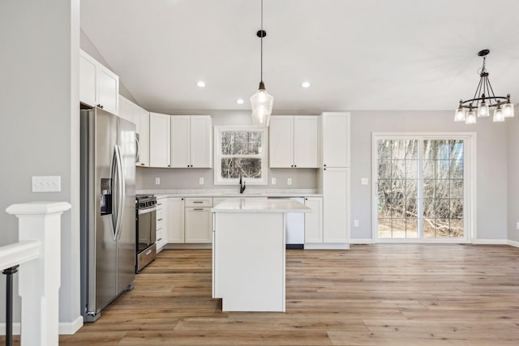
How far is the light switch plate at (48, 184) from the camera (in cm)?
205.5
